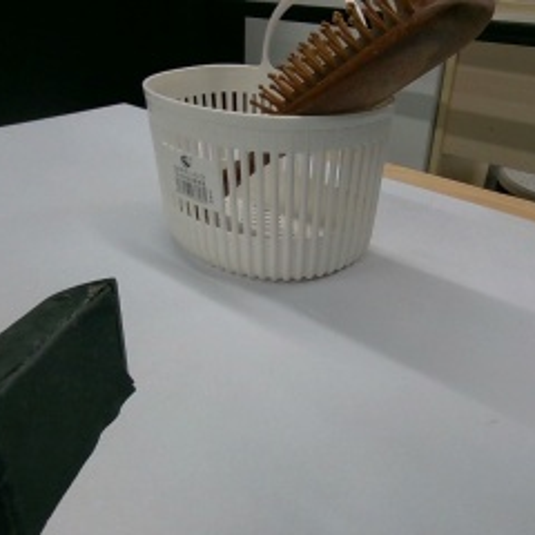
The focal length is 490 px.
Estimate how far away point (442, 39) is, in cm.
20.6
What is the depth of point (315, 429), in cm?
19.8
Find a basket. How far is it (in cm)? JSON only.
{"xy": [268, 177], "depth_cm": 25.3}
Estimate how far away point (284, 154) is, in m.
0.245
